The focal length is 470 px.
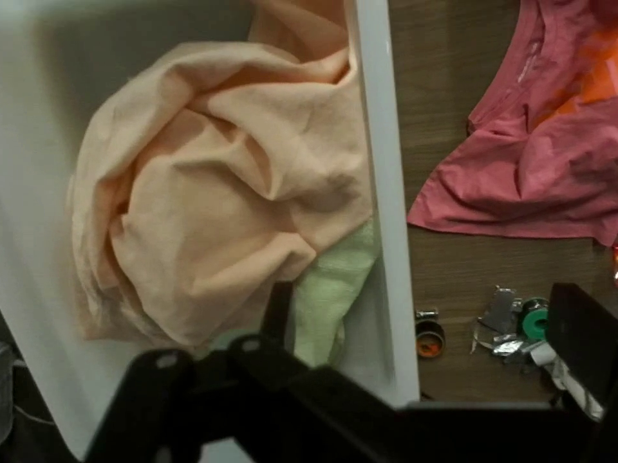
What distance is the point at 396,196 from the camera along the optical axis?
0.818 ft

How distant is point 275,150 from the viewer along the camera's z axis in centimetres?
27.0

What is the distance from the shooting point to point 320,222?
30.1 cm

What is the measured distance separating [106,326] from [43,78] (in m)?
0.184

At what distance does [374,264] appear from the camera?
365 millimetres

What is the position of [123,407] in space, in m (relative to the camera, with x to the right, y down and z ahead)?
(-0.036, 0.034, 0.094)

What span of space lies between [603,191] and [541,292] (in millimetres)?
171

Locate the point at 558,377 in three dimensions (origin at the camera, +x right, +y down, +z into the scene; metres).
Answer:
(0.361, 0.211, 0.664)

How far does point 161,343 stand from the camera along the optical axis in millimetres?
366

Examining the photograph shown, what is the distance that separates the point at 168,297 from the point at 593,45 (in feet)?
1.706

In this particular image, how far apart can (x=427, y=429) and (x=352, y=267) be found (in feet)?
0.821

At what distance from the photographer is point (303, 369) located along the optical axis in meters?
0.102

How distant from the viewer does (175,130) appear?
282 millimetres

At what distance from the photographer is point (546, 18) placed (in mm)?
518

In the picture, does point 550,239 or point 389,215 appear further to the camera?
point 550,239

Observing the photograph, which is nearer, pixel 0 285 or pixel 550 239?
pixel 0 285

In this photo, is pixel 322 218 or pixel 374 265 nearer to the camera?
pixel 322 218

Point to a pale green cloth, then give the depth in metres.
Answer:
[333,289], 0.334 metres
